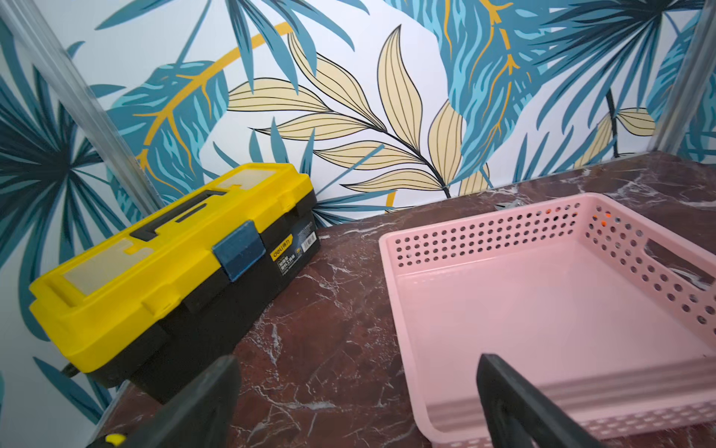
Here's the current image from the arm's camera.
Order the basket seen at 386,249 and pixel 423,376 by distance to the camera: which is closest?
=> Pixel 423,376.
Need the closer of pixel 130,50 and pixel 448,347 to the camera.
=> Pixel 448,347.
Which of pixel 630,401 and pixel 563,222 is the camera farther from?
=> Pixel 563,222.
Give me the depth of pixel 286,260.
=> 45.2 centimetres.
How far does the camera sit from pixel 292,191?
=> 42.7 centimetres.
